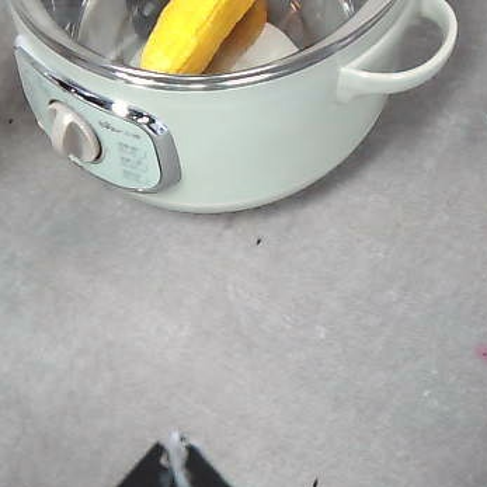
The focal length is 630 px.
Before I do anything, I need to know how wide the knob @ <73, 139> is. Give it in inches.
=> 1.4
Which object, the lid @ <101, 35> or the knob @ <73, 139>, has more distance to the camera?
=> lid
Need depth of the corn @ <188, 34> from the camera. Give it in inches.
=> 15.3
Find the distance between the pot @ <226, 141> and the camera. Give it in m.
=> 0.352
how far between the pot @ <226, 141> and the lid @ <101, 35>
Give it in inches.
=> 5.9
